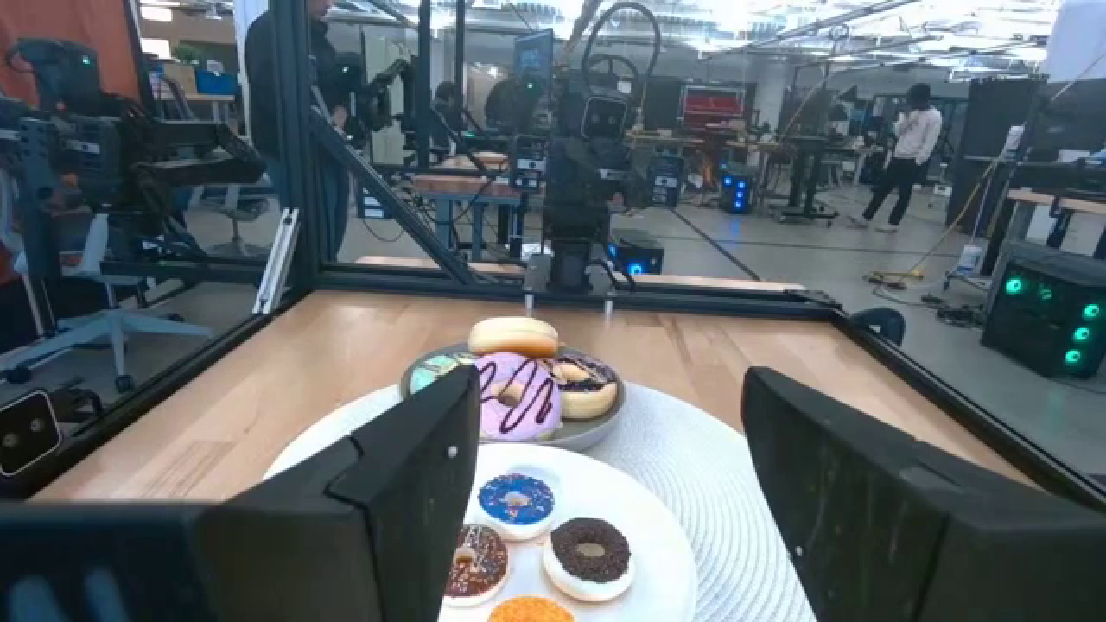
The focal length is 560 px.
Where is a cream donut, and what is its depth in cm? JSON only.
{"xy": [521, 336], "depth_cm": 49.8}
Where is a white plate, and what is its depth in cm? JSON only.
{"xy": [597, 493], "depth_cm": 37.1}
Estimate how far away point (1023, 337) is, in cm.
280.3
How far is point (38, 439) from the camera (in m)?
0.37
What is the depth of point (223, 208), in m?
3.37
